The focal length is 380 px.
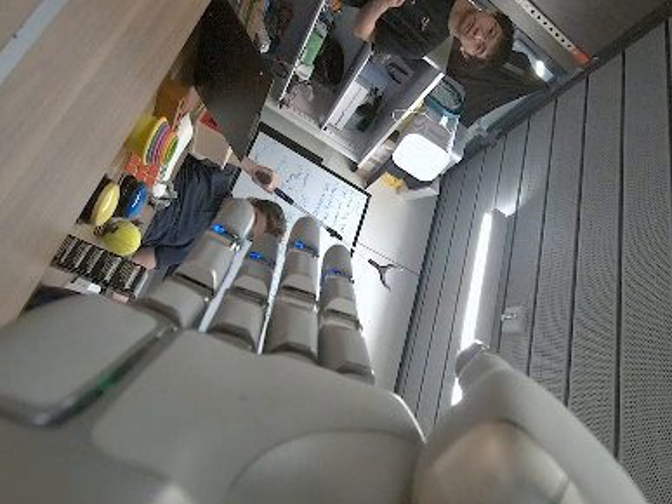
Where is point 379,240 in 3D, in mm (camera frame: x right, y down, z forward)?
(315, -69, 2668)

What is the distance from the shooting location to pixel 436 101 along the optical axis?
2214mm

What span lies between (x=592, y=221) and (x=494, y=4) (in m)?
1.24

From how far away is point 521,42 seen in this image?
7.137 feet

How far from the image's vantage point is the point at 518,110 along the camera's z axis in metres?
2.42

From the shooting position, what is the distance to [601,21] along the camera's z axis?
1.94 meters

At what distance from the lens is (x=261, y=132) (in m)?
2.33

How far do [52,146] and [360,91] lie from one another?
2.13 metres

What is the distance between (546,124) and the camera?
7.250ft

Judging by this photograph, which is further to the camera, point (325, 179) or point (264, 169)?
point (325, 179)

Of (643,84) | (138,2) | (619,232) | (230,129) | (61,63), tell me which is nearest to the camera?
(61,63)

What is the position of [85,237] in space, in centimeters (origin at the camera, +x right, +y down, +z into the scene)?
(-45.0, -2.3, 74.4)

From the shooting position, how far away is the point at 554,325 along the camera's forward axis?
1.59 m

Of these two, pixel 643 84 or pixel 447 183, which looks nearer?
pixel 643 84

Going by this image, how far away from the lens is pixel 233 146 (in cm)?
99.6

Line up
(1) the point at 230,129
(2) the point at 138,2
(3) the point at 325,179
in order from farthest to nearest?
(3) the point at 325,179, (1) the point at 230,129, (2) the point at 138,2

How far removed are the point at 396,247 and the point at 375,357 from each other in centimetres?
72.2

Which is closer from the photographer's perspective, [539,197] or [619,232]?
[619,232]

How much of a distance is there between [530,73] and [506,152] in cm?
43.6

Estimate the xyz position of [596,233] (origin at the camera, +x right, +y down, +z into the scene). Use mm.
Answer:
(1143, -73, 1593)

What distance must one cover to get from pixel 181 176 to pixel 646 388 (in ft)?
5.95

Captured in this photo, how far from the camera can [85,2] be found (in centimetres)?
32.7

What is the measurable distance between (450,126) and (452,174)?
0.78 metres
